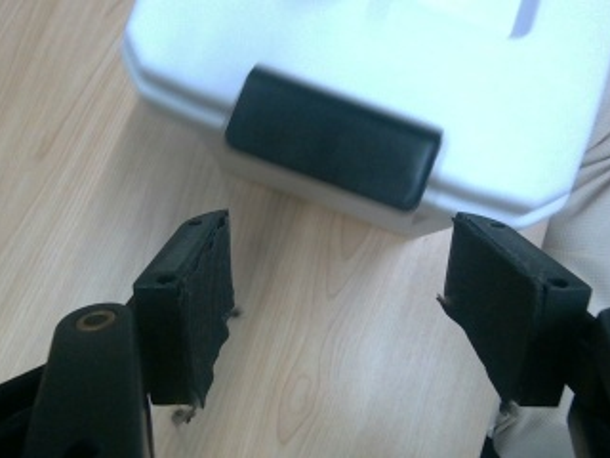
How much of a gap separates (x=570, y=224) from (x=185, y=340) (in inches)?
13.62

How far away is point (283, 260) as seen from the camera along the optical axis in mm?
282

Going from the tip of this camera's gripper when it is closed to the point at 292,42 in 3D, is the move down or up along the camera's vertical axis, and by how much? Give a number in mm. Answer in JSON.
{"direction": "up", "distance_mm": 75}

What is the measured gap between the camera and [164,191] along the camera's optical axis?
0.941 ft

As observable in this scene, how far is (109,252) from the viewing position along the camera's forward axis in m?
0.28

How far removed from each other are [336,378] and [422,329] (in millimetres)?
66

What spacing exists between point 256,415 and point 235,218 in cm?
13.0

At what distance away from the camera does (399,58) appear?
0.15m

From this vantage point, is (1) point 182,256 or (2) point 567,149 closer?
(1) point 182,256

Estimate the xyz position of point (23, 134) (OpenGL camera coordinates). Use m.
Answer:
(-0.199, 0.067, -0.290)

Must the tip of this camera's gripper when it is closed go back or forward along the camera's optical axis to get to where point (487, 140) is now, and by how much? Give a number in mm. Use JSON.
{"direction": "forward", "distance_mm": 33}

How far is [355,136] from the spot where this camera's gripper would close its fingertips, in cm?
4.5

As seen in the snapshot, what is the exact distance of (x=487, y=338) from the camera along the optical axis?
0.289ft

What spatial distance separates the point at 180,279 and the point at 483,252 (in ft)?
0.21

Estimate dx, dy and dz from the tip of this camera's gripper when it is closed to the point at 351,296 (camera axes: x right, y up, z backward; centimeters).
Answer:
(2.2, -3.8, -16.6)

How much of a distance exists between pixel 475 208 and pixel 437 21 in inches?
2.77

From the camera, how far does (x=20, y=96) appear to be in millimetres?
294

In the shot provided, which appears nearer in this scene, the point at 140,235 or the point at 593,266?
the point at 140,235

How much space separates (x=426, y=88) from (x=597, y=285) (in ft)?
0.88

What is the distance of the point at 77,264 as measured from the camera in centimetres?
27.9

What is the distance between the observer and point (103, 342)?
6.3cm

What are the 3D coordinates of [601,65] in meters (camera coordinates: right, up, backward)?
(0.110, 0.060, -0.152)

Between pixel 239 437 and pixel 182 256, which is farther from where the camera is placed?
pixel 239 437

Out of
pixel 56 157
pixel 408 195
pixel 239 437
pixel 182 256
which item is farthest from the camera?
pixel 56 157

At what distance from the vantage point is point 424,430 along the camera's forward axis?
0.878ft

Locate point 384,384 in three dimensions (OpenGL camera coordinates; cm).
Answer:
(5.2, -10.2, -27.1)

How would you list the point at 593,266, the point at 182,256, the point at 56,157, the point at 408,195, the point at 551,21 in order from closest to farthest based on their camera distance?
the point at 182,256, the point at 408,195, the point at 551,21, the point at 56,157, the point at 593,266
